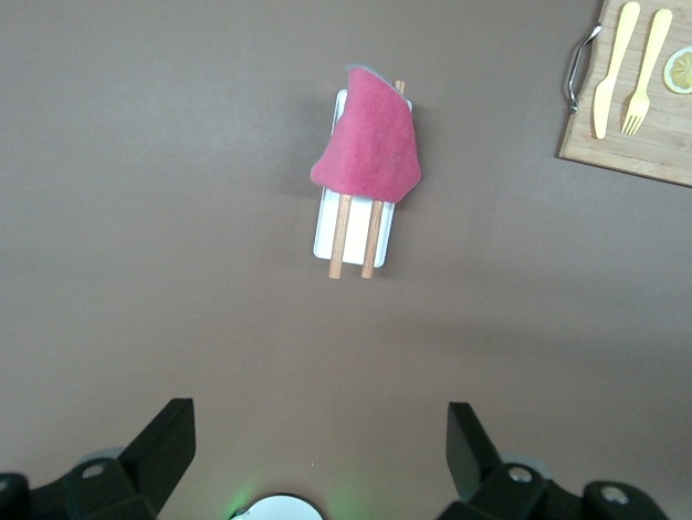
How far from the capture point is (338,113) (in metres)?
0.603

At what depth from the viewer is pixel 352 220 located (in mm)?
618

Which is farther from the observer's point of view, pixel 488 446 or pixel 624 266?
pixel 624 266

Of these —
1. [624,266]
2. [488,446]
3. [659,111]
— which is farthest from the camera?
[624,266]

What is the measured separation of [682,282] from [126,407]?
2.918 feet

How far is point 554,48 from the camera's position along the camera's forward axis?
23.09 inches

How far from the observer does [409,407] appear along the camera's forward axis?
679 mm

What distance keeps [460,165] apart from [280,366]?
41.1 centimetres

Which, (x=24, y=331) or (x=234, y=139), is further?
(x=24, y=331)

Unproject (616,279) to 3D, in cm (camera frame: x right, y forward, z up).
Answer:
(40.6, 63.5, -2.9)

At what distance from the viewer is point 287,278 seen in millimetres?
652

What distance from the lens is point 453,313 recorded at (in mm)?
652

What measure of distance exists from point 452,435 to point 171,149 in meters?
0.606

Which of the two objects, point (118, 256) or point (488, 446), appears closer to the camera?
point (488, 446)

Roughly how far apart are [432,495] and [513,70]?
2.198 ft

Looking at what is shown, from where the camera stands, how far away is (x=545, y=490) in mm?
99

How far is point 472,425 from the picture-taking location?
5.09 inches

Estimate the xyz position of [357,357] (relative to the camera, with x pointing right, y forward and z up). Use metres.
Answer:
(0.018, 0.669, -0.153)

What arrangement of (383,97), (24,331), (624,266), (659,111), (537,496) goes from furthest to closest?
(24,331), (624,266), (659,111), (383,97), (537,496)

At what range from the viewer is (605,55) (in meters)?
0.576

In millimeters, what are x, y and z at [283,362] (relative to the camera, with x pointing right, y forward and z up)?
(-98, 674, -161)

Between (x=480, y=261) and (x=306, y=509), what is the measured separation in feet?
1.620

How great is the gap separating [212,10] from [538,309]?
0.639 m
